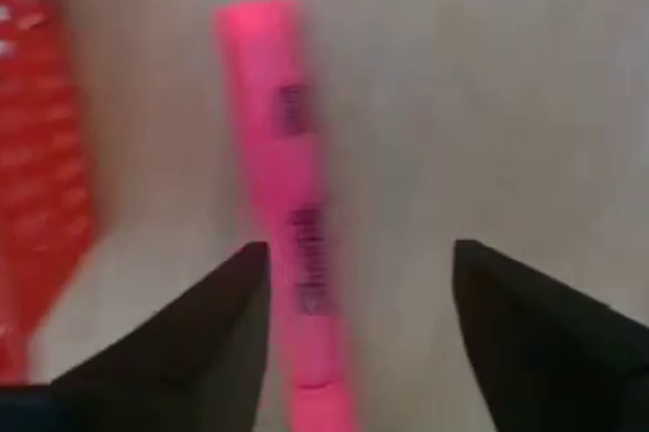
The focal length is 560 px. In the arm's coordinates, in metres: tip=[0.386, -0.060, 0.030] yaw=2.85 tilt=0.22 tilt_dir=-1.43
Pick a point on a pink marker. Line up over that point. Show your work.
Pink marker: at (297, 277)
Where the gripper would land: (355, 215)
Error right in the image ≈ -0.014 m
Error up in the image ≈ -0.015 m
Image right, in the arm's axes = (cos(yaw), sin(yaw)) = (cos(2.85), sin(2.85)) = (-0.958, 0.287)
Image up, in the arm's axes = (-sin(yaw), cos(yaw)) = (-0.287, -0.958)
Move = error right · image right + error up · image up = -0.014 · (-0.958, 0.287) + (-0.015) · (-0.287, -0.958) = (0.018, 0.010) m
New position = tip + move = (0.386, -0.060) + (0.018, 0.010) = (0.404, -0.050) m
Length of the move = √(0.018² + 0.010²) = 0.021 m
Lined up to begin with (within 0.02 m)? 0.021 ≥ 0.02, so no
